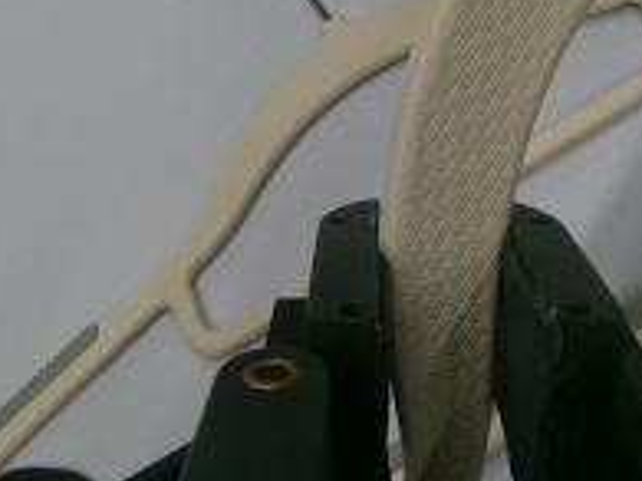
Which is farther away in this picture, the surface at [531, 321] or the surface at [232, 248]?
Probably the surface at [232, 248].
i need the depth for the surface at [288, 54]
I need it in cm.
Approximately 22.0 centimeters.
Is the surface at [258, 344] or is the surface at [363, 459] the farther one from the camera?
The surface at [258, 344] is the more distant one.
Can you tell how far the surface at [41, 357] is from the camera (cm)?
21.4 centimeters or so.
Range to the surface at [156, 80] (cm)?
23.6 centimeters.
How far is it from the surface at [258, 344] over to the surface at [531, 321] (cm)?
It's about 11.8 centimeters.
